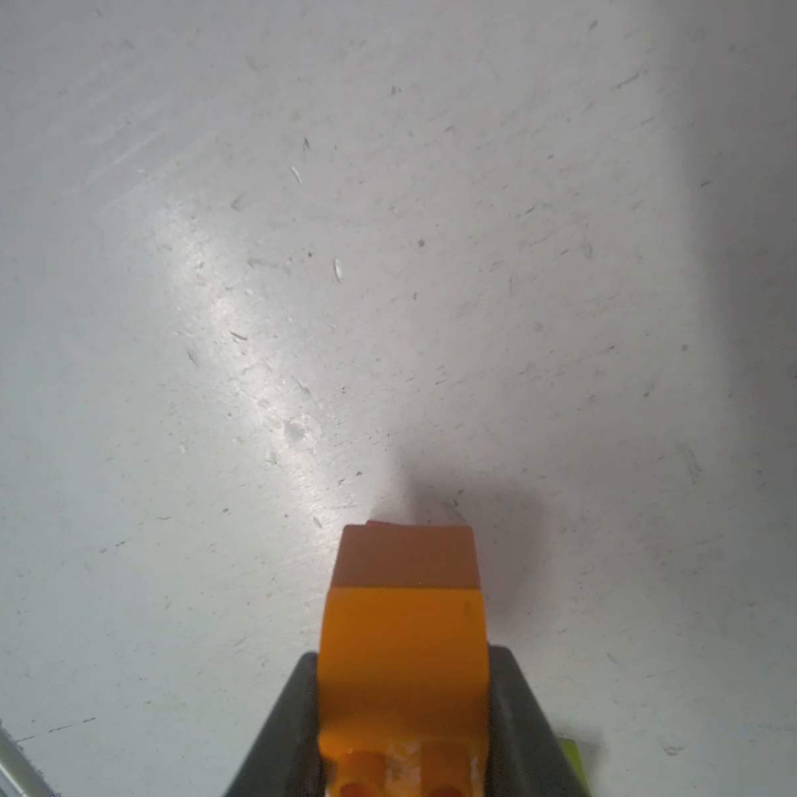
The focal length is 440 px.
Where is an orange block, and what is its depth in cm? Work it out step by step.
Position in the image: (404, 668)
Edges: (319, 659), (487, 659)
Apparent size = 487 − 319 = 168 px
True size ≈ 3.1 cm
Depth = focal length × true size ÷ apparent size = 440 × 3.1 ÷ 168 = 8.1 cm
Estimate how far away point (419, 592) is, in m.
0.088
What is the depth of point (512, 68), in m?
0.099
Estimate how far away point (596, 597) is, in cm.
13.4
